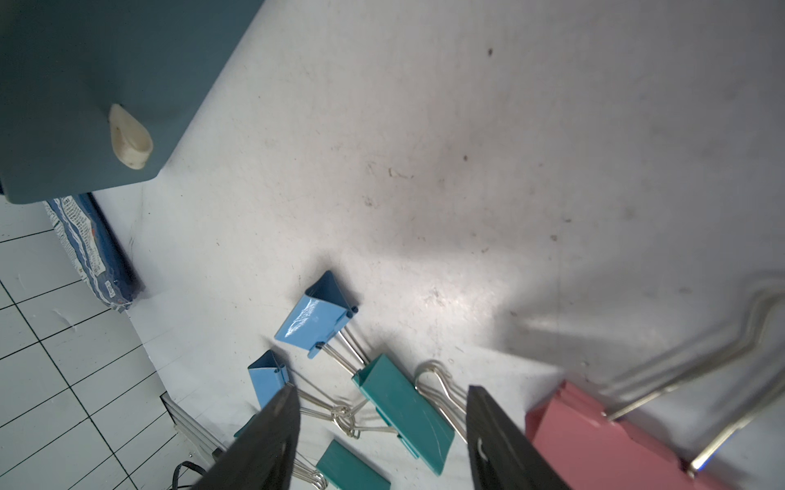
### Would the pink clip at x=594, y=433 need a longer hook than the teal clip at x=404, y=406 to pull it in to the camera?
No

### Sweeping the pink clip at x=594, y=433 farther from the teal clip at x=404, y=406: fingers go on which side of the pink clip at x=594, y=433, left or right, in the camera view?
Left

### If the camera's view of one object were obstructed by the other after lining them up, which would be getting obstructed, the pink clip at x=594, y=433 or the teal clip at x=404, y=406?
The teal clip

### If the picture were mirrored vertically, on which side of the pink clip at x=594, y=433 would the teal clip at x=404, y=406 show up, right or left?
Left

